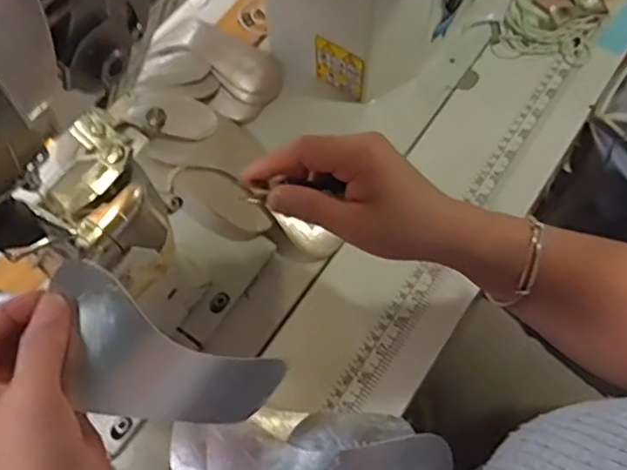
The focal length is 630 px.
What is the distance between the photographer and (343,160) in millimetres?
363

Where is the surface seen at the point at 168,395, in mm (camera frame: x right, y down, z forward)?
(-79, 87, 343)

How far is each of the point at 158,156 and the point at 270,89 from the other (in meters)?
0.125

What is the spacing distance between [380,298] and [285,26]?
0.249 meters

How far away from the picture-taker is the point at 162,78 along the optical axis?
0.560 metres

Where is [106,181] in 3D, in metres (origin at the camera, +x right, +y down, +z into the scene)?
(-0.109, -0.028, 0.332)

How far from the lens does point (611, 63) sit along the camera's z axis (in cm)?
56.5

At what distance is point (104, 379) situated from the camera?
0.329 meters

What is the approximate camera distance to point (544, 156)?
0.629 m

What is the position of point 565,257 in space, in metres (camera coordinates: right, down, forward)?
(0.162, 0.014, 0.399)

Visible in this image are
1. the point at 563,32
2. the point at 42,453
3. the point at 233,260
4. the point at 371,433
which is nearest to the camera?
the point at 42,453

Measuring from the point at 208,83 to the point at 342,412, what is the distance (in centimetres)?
30.9

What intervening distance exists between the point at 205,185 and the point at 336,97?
148mm

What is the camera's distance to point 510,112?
0.555 m

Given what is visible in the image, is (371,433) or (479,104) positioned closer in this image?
(371,433)

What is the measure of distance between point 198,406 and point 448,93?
0.366 meters

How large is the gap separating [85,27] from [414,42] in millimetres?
388

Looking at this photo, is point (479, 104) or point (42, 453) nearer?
point (42, 453)

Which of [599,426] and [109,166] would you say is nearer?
[599,426]

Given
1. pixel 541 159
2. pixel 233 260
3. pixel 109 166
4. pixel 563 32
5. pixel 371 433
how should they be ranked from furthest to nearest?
pixel 541 159 > pixel 563 32 > pixel 233 260 > pixel 371 433 > pixel 109 166

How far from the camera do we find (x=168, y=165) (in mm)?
517

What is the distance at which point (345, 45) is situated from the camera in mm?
509

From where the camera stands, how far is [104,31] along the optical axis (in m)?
0.213
